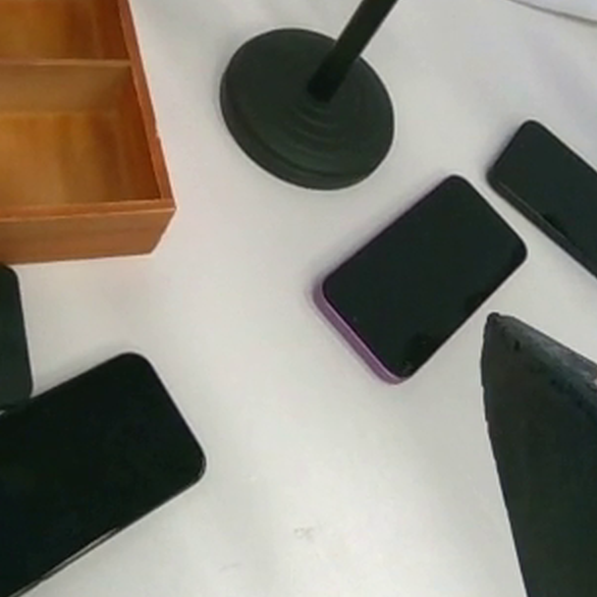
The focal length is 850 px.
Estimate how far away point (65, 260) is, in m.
0.43
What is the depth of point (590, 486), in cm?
10.1
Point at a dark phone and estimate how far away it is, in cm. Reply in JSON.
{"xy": [544, 179], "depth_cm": 56.1}
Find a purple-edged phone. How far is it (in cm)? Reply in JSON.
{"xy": [399, 297], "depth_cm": 47.7}
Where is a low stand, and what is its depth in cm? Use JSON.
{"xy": [301, 91], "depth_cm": 51.2}
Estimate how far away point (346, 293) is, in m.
0.47
